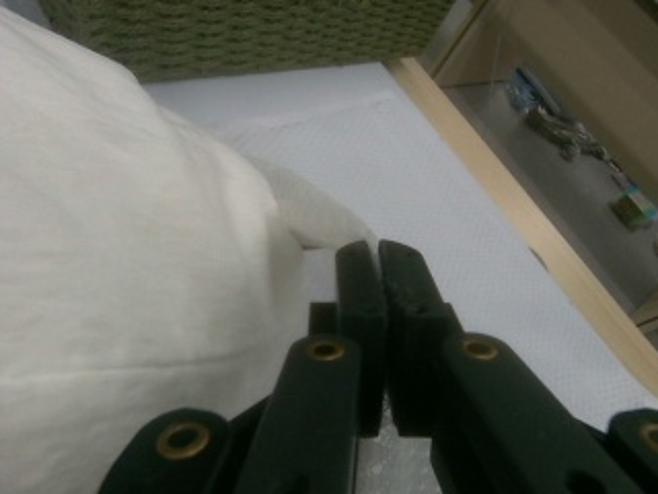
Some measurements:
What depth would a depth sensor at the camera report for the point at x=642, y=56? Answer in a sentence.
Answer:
The image puts the point at x=642, y=56 at a depth of 137.1 cm.
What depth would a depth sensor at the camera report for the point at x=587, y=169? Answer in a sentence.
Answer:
The image puts the point at x=587, y=169 at a depth of 217.9 cm.
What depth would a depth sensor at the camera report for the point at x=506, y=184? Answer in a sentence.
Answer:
The image puts the point at x=506, y=184 at a depth of 49.6 cm.
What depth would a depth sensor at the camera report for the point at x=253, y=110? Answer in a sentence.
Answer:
The image puts the point at x=253, y=110 at a depth of 36.3 cm.
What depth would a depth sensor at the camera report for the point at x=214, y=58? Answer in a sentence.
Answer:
The image puts the point at x=214, y=58 at a depth of 34.5 cm.
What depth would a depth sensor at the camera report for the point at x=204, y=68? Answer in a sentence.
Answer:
The image puts the point at x=204, y=68 at a depth of 34.9 cm.
